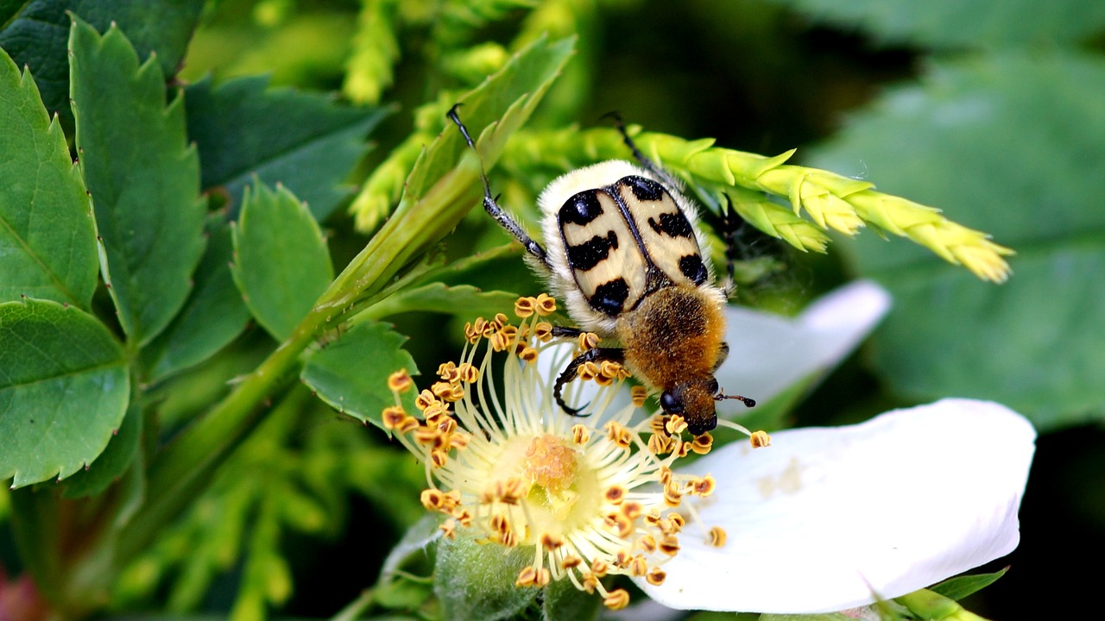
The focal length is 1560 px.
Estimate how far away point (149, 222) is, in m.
0.061
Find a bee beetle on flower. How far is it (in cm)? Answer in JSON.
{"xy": [631, 279], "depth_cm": 6.4}
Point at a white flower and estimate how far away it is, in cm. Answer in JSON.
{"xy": [725, 495], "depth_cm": 6.2}
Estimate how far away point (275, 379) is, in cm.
6.0
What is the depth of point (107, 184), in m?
0.059
